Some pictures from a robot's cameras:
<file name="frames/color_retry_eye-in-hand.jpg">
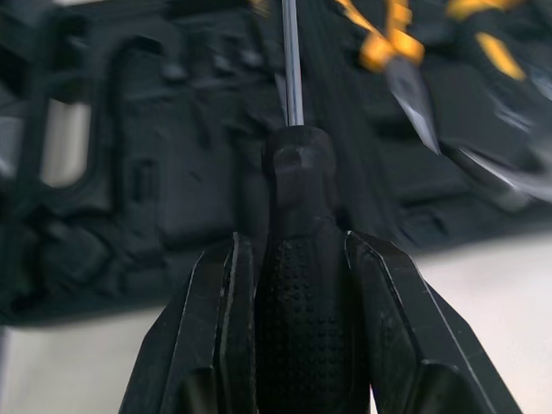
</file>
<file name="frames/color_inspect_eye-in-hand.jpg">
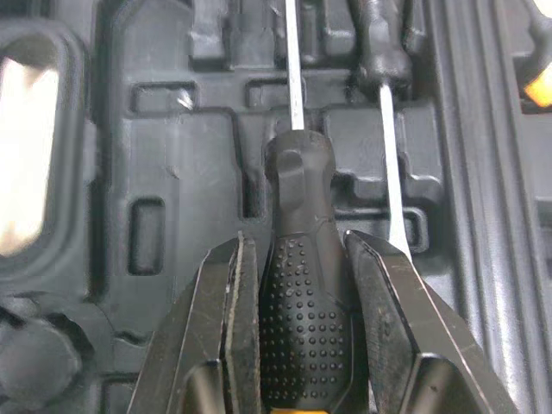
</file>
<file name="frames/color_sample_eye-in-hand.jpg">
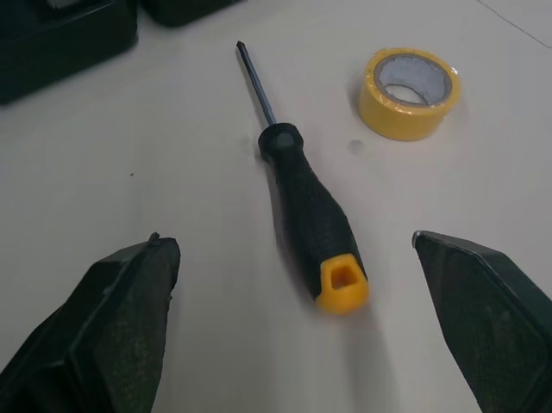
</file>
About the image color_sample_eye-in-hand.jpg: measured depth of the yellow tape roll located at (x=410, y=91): 176 mm
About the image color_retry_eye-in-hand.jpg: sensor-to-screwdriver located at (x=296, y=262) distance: 80 mm
